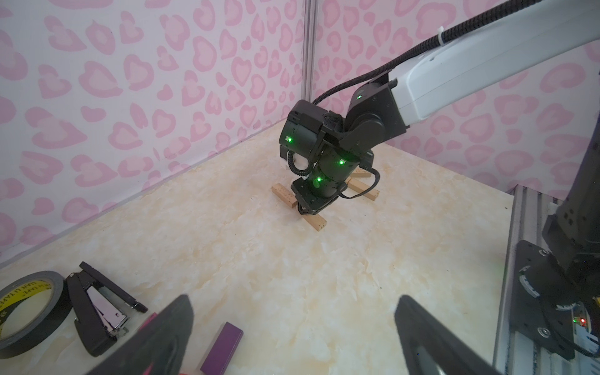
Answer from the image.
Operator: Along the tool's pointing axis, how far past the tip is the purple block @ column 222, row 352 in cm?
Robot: 10.2 centimetres.
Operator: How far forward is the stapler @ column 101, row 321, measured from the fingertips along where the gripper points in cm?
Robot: 12.9 centimetres.
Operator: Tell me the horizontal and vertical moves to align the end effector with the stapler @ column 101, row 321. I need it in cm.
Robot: 28.3 centimetres to the left / 21.8 centimetres down.
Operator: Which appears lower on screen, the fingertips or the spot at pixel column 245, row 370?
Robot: The spot at pixel column 245, row 370.
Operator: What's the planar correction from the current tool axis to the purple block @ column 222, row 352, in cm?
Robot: 10.0 centimetres to the left / 23.9 centimetres down.
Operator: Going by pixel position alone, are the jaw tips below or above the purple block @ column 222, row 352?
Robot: Above.
